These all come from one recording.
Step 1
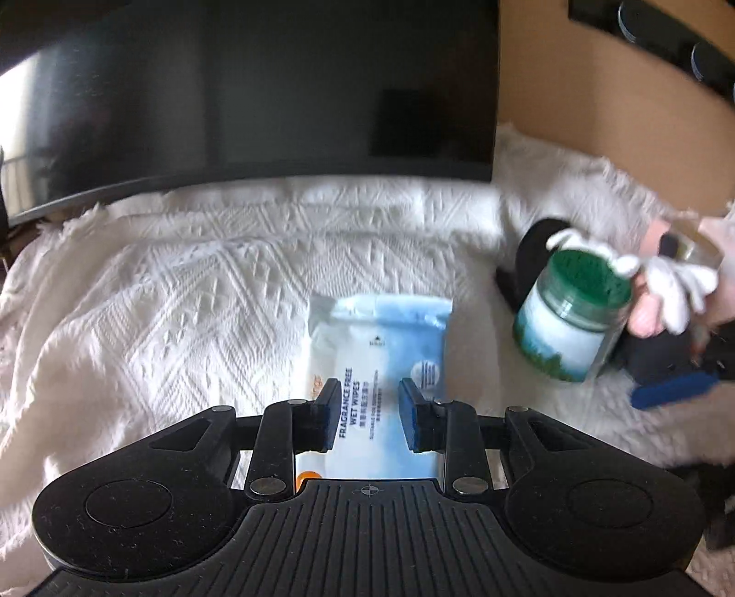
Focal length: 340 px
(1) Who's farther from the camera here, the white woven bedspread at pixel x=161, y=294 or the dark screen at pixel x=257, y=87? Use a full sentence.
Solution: Of the pair the white woven bedspread at pixel x=161, y=294 and the dark screen at pixel x=257, y=87, the one farther out is the dark screen.
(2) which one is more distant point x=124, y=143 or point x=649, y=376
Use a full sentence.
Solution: Of point x=124, y=143 and point x=649, y=376, the camera is farther from point x=124, y=143.
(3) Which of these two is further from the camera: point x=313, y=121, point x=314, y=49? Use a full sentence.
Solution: From the camera's viewpoint, the farther of point x=313, y=121 and point x=314, y=49 is point x=313, y=121.
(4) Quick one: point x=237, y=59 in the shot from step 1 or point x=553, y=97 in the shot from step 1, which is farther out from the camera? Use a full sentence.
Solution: Measured from the camera, the farther of point x=553, y=97 in the shot from step 1 and point x=237, y=59 in the shot from step 1 is point x=553, y=97 in the shot from step 1.
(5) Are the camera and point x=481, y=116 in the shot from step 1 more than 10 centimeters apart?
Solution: Yes.
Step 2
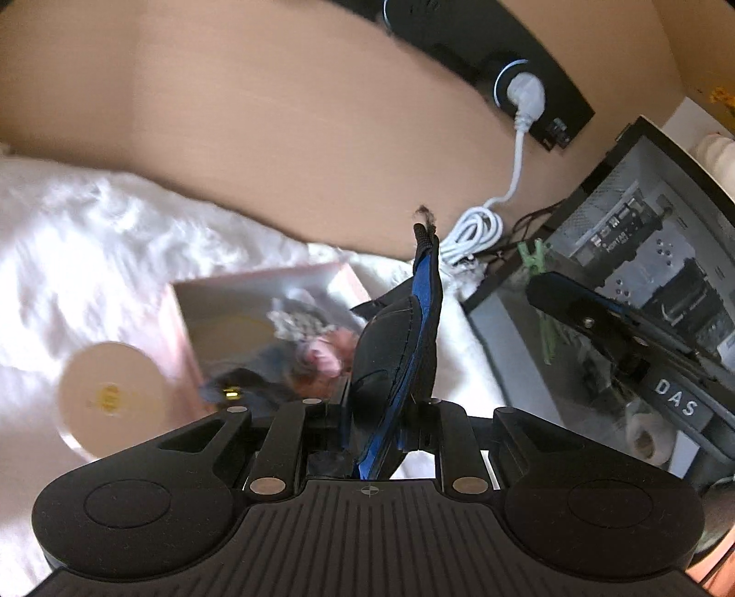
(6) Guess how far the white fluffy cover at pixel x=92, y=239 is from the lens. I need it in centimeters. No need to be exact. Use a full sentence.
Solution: From the viewpoint of this photo, the white fluffy cover at pixel x=92, y=239 is 21 centimeters away.
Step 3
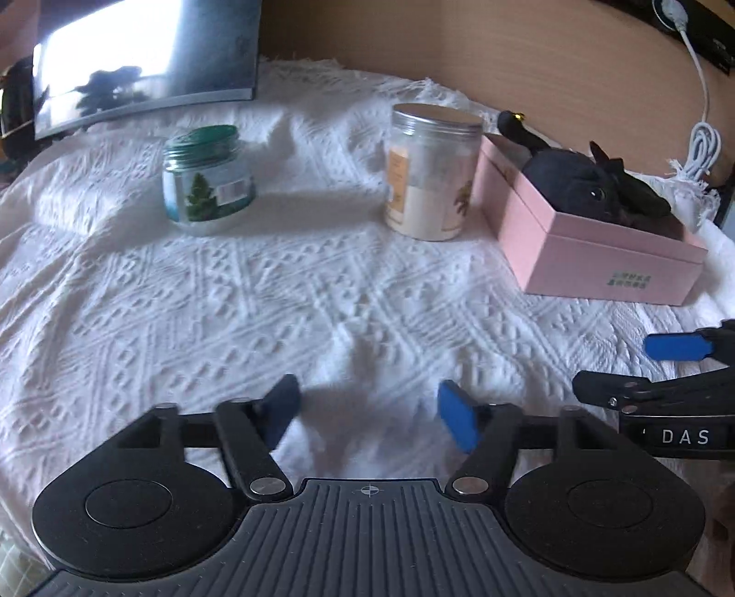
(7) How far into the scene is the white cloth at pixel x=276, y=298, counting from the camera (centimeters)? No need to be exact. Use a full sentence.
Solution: The distance between the camera and the white cloth at pixel x=276, y=298 comes out to 21 centimeters.
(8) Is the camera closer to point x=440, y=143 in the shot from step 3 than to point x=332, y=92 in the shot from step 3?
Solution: Yes.
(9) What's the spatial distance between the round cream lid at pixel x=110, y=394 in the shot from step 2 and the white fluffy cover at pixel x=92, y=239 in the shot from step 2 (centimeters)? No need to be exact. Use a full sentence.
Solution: The Euclidean distance from the round cream lid at pixel x=110, y=394 in the shot from step 2 to the white fluffy cover at pixel x=92, y=239 in the shot from step 2 measures 16 centimeters.
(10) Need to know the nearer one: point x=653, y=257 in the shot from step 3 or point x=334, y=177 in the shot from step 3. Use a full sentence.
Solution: When point x=653, y=257 in the shot from step 3 and point x=334, y=177 in the shot from step 3 are compared by distance to the camera, the closer is point x=653, y=257 in the shot from step 3.
